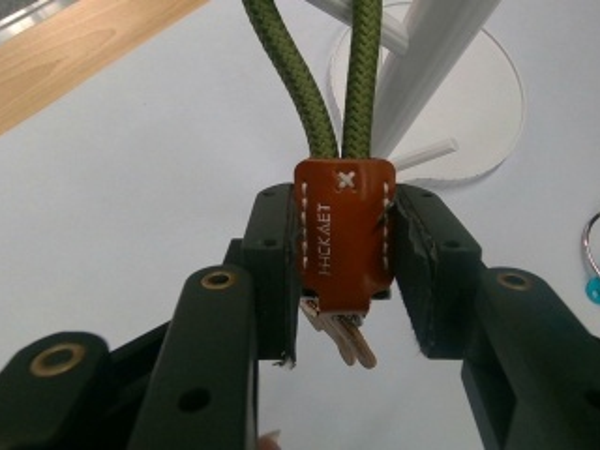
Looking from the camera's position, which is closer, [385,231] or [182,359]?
[182,359]

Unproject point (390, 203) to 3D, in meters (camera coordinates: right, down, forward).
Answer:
(0.023, -0.005, 0.101)

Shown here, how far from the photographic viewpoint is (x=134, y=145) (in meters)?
0.30

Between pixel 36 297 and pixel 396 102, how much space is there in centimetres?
25.3

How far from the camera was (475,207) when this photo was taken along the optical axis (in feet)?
1.04

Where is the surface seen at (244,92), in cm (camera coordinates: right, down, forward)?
(-4.3, -10.3, 31.9)

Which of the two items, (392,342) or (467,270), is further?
(392,342)

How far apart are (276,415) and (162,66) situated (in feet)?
0.88

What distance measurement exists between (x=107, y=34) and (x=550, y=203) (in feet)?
1.28

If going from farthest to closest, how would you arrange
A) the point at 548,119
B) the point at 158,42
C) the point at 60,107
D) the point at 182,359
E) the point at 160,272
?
the point at 548,119 → the point at 158,42 → the point at 60,107 → the point at 160,272 → the point at 182,359

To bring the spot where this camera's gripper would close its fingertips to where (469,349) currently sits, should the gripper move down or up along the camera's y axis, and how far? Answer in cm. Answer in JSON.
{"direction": "down", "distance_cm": 3.0}

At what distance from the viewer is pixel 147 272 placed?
10.87 inches

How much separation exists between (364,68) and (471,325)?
0.06 metres

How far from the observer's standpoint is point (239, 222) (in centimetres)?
29.2

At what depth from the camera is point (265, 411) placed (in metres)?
0.26

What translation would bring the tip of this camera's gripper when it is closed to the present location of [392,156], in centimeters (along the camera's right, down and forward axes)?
(6.1, -4.8, 20.0)

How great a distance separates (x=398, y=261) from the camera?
10.0cm

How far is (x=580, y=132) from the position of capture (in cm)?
34.7

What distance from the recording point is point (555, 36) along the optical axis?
37.2 centimetres

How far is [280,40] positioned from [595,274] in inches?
13.12

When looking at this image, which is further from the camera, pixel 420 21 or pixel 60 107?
pixel 60 107

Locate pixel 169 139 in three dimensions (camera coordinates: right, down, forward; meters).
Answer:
(-0.095, -0.063, 0.303)

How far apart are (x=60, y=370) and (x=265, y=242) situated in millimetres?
39

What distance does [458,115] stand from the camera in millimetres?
324

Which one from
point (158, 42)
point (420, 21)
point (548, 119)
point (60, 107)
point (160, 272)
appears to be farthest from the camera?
point (548, 119)

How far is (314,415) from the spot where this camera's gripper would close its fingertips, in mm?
203

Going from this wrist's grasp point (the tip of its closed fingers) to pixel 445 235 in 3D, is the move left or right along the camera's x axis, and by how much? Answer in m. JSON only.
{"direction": "right", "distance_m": 0.020}
